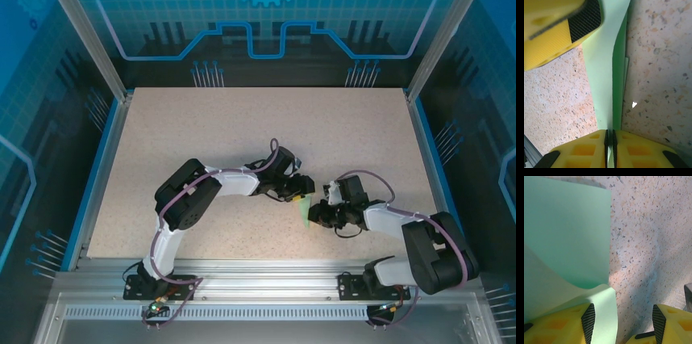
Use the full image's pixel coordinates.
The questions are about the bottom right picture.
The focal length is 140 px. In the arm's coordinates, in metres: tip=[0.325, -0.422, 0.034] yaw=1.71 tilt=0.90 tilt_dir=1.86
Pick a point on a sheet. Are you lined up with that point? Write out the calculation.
Sheet: at (559, 228)
Going straight down, the gripper lands at: (604, 299)
Offset right in the picture ≈ -0.026 m
Offset up in the picture ≈ 0.055 m
Picture right, in the arm's axes = (cos(yaw), sin(yaw)) = (cos(1.71), sin(1.71)) = (-0.139, 0.990)
Picture up, in the arm's axes = (-sin(yaw), cos(yaw)) = (-0.990, -0.139)
Move = offset right × picture right + offset up × picture up = -0.026 × (-0.139, 0.990) + 0.055 × (-0.990, -0.139) = (-0.051, -0.033) m
Goal = tip + move = (0.325, -0.422) + (-0.051, -0.033) = (0.274, -0.455) m
Length of the move = √((-0.051)² + (-0.033)²) = 0.061 m
Lined up (within 0.02 m)? 0.061 ≥ 0.02, so no
